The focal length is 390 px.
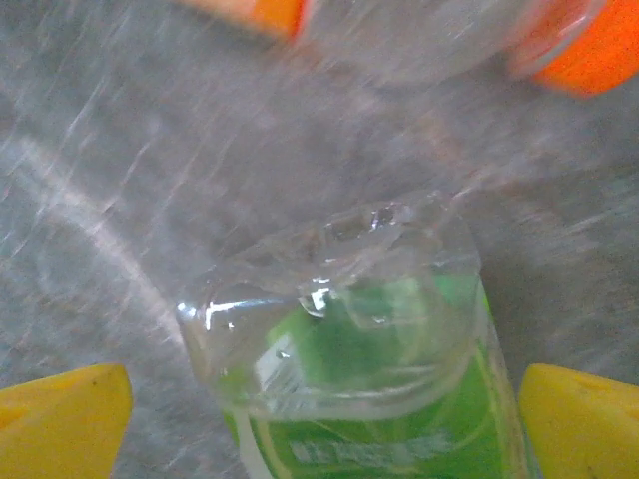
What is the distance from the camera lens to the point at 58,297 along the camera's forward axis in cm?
13.0

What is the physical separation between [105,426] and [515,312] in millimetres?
114

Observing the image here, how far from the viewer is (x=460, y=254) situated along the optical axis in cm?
11.4

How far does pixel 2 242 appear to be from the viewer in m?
0.13

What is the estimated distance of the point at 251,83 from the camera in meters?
0.11

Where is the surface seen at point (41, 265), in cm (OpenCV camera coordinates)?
(-9.3, 1.0, 12.8)

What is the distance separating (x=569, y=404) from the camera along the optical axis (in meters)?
0.08

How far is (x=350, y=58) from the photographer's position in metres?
0.11

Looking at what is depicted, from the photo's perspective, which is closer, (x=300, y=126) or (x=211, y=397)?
(x=300, y=126)

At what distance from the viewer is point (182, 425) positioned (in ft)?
0.45

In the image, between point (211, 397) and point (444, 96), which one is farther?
point (211, 397)

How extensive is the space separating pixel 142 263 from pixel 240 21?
0.260 feet

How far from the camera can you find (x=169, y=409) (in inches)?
5.33

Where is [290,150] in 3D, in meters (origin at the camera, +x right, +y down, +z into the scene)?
(-0.010, -0.025, 0.115)

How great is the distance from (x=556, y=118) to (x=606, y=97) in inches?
0.54

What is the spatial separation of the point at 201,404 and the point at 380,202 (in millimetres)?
92

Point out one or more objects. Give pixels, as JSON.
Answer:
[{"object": "green bottle", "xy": [358, 398]}]
